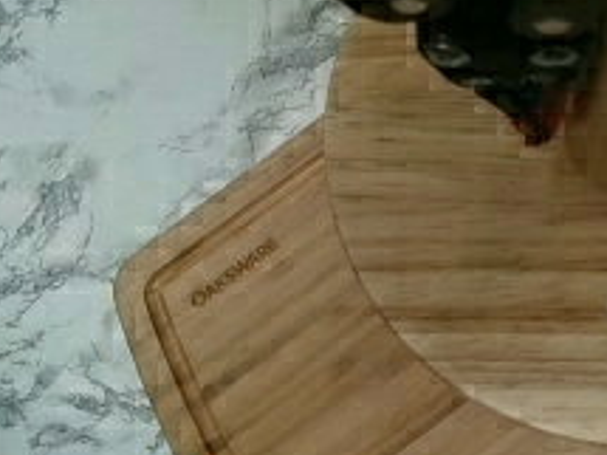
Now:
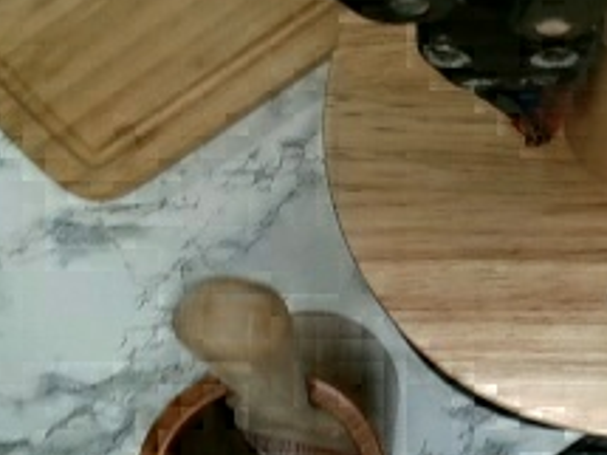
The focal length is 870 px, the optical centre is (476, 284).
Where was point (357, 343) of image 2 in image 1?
out of view
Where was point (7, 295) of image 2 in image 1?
out of view
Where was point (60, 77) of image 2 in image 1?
out of view
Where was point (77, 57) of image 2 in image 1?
out of view
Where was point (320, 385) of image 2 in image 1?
out of view
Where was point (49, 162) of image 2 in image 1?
out of view
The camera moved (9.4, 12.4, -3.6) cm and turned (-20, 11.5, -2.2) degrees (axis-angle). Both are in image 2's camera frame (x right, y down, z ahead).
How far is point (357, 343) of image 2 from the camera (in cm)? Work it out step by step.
Match in image 1: out of view, so can't triangulate
Depth ~ 43.0 cm
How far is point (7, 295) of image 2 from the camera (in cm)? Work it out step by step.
Match in image 1: out of view, so can't triangulate
Depth ~ 45.1 cm
